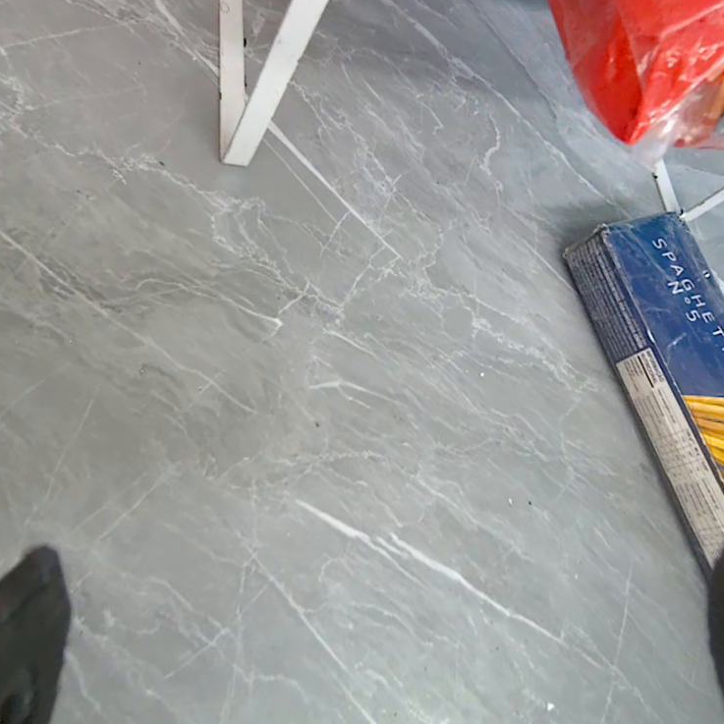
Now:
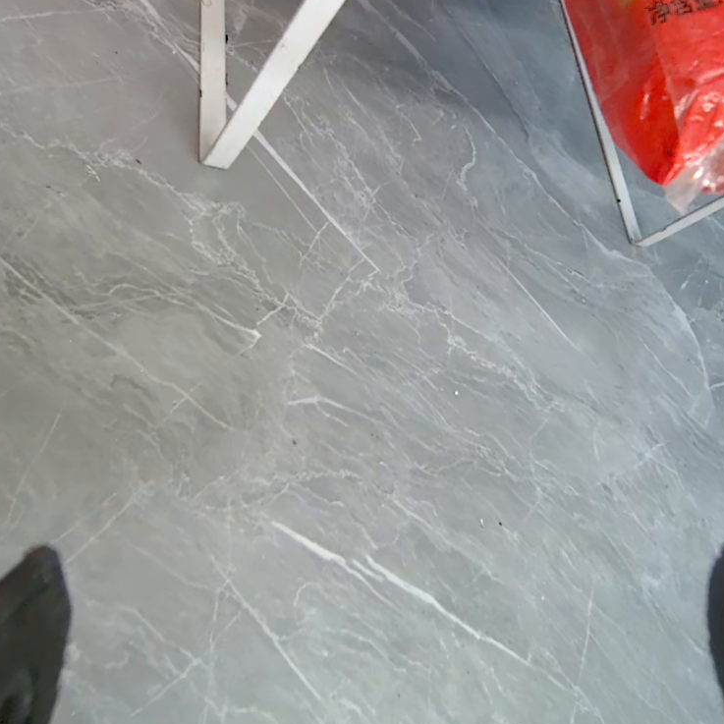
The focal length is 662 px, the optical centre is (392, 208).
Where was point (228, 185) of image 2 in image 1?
[249, 181]
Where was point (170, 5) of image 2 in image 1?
[190, 14]
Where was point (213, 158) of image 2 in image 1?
[232, 156]
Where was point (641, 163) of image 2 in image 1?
[610, 124]
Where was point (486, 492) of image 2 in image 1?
[515, 472]
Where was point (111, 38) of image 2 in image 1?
[135, 50]
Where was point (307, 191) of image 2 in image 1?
[327, 183]
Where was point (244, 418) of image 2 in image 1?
[267, 402]
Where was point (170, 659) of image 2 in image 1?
[199, 628]
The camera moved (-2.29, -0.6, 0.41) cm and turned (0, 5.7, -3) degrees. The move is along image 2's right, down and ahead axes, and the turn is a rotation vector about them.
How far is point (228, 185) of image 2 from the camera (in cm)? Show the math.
In image 1: (249, 181)
Lens distortion: small
With the camera's turn undone = (249, 181) rotated by (0, -5.7, 3) degrees = (180, 171)
Disparity in x = 180 - 228 = -48 px
Pixels from centre = 180 - 392 = -212 px
Depth = (focal length * move right - pixels from centre * move ahead) / disparity = (662 * (-2.29) - (-212) * 0.41) / (-48) = (-1515.98 - (-86.92)) / (-48) = -1429.06 / (-48) = 29.8 cm
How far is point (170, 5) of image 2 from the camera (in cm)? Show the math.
In image 1: (190, 14)
Lens distortion: small, but non-square pixels can throw off triangulation
Estimated depth ≈ 31.6 cm
